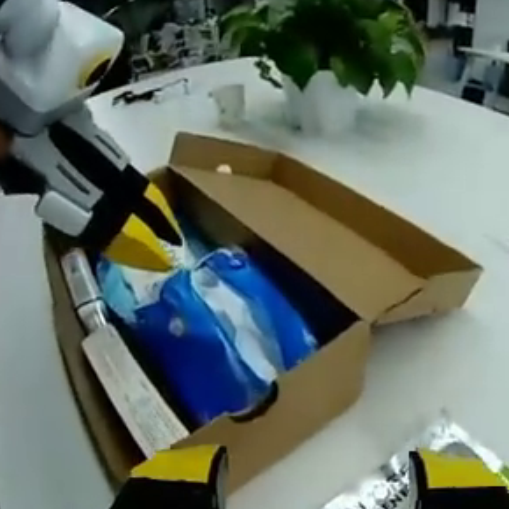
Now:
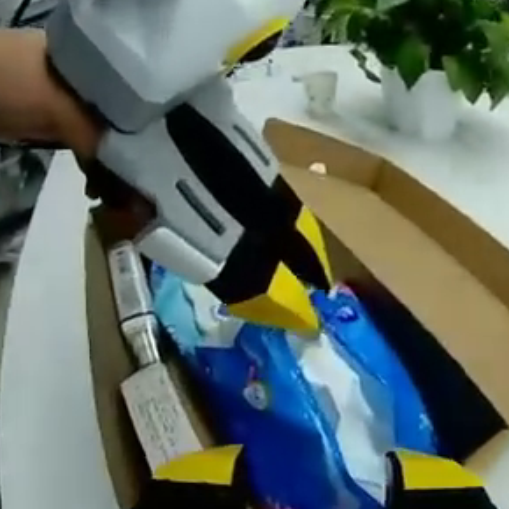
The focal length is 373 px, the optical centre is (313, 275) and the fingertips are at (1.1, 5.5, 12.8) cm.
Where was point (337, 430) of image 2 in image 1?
[235, 339]
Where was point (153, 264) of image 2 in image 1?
[97, 262]
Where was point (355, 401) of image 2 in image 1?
[246, 321]
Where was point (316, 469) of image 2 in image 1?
[223, 368]
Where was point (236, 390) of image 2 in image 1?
[162, 328]
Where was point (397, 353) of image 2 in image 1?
[279, 288]
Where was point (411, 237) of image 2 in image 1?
[303, 211]
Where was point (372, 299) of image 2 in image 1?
[259, 254]
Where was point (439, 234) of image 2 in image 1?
[323, 204]
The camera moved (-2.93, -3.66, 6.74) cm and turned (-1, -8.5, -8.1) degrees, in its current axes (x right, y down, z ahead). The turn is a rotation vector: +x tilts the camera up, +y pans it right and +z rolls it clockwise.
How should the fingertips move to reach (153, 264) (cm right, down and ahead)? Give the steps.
In image 1: (97, 262)
Lens distortion: too large to triangulate
Estimated depth ≈ 29.7 cm
Right of the camera ≈ -13.7 cm
Down from the camera ≈ -1.0 cm
Offset = (right, down, depth) − fingertips = (-13.7, -1.0, 29.7) − (1.1, 5.5, 12.8) = (-14.8, -6.5, 16.9) cm
Between the fingers? no
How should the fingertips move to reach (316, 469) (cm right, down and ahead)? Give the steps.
In image 1: (223, 368)
Lens distortion: too large to triangulate
Estimated depth ≈ 14.3 cm
Right of the camera ≈ 0.1 cm
Down from the camera ≈ 8.2 cm
Offset = (right, down, depth) − fingertips = (0.1, 8.2, 14.3) − (1.1, 5.5, 12.8) = (-1.0, 2.7, 1.5) cm
Between the fingers? no
